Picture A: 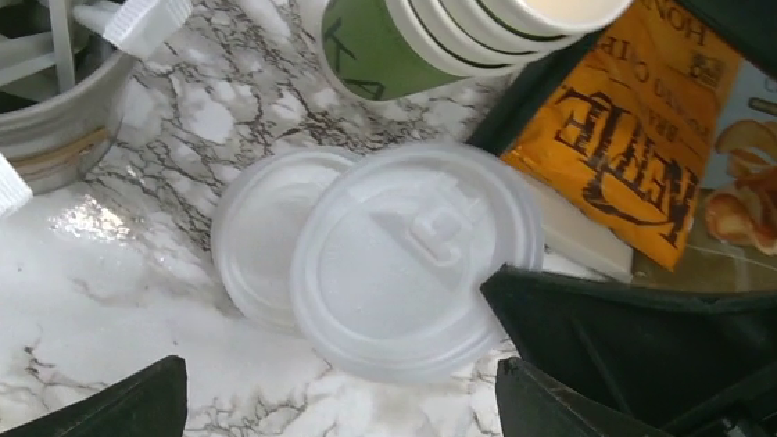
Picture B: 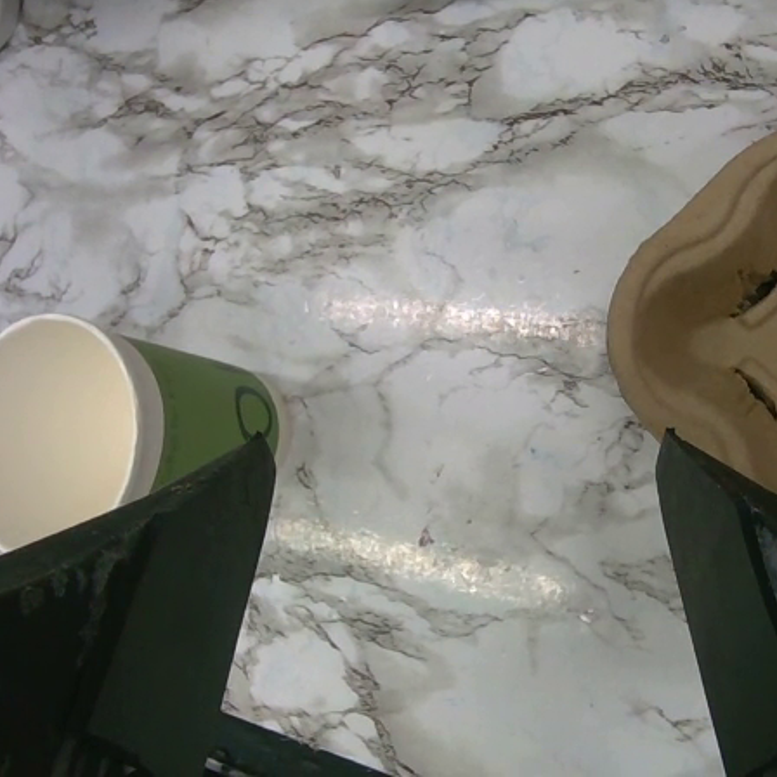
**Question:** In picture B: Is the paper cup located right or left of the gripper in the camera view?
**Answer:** left

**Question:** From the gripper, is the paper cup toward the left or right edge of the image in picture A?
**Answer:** right

